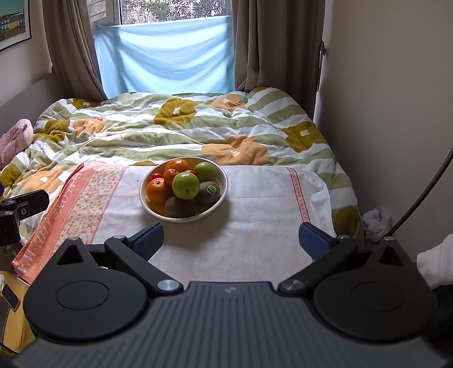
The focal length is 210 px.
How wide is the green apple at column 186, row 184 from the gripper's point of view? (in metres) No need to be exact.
0.05 m
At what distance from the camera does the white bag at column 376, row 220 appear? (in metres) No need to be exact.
Maybe 0.70 m.
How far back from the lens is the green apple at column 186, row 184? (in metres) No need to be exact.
Maybe 0.39 m.
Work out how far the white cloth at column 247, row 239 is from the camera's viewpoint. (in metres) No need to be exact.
Close to 0.39 m.
